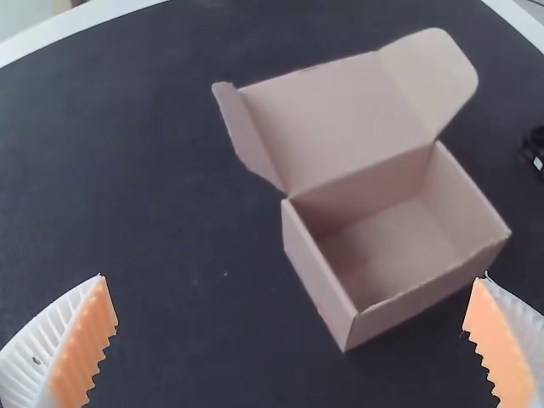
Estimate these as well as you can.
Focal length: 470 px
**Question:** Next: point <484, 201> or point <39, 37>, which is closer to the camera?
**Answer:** point <484, 201>

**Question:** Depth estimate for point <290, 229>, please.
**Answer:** 429 millimeters

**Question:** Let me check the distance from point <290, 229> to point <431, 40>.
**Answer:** 237 millimeters

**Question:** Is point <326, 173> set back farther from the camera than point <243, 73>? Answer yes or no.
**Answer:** no

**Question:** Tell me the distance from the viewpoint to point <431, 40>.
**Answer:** 429 millimeters

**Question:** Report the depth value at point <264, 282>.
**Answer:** 467 millimeters

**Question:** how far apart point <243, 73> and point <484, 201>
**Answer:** 405 millimeters

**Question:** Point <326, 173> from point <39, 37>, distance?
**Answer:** 747 millimeters

